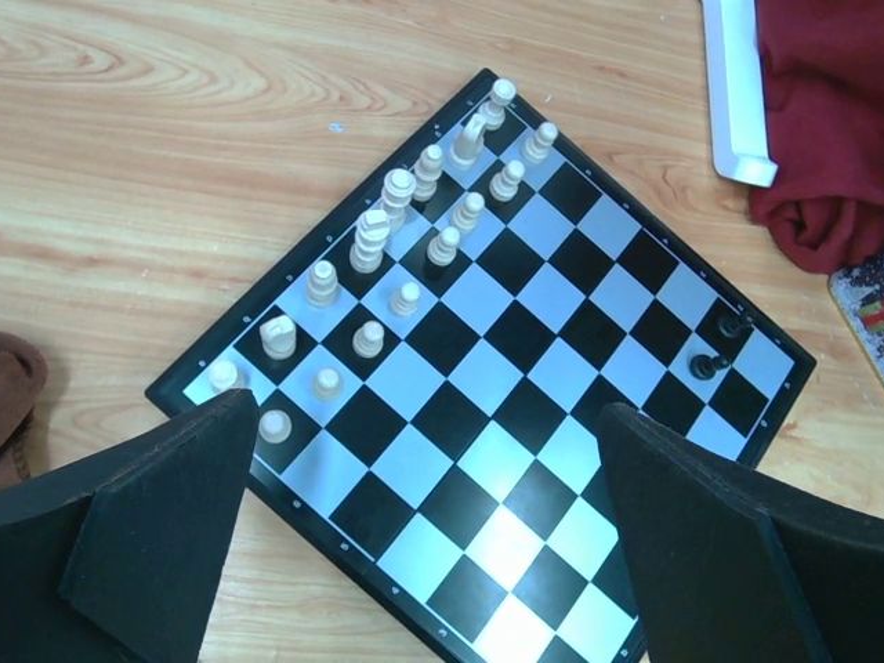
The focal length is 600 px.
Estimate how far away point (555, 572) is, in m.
0.31
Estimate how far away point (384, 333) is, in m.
0.32
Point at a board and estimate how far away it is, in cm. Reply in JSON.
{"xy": [431, 475], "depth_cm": 31.0}
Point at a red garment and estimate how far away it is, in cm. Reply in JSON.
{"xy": [883, 68], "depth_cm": 34.6}
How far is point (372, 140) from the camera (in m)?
0.36
